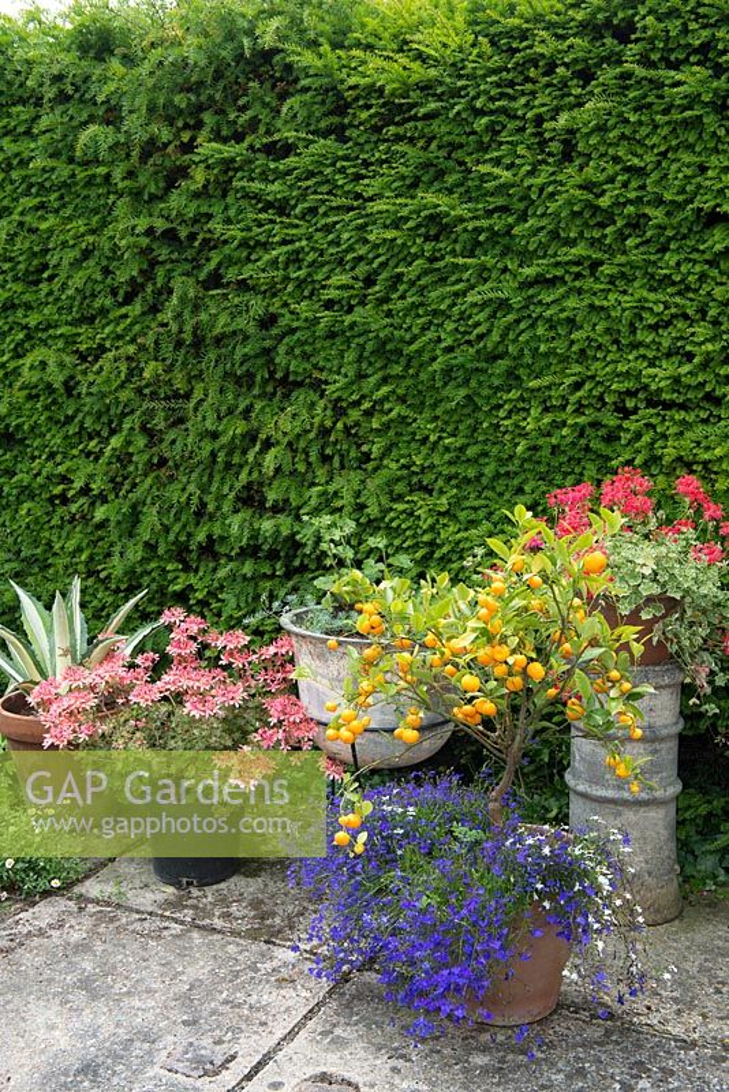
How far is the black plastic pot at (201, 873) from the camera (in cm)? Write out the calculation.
Endpoints: (153, 872), (237, 872)
Real size ≈ 30.1 cm
Size in the image = 237 - 153 = 84 px
Focal length ≈ 1050 px
Distance from the camera = focal length × real size / size in the image = 1050 × 30.1 / 84 = 376.2 cm
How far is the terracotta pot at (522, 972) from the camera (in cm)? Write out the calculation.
Endpoints: (545, 914), (479, 1023)
Real size ≈ 33.6 cm
Size in the image = √((545 - 479)² + (1023 - 914)²) = 127 px
Distance from the camera = focal length × real size / size in the image = 1050 × 33.6 / 127 = 277.8 cm
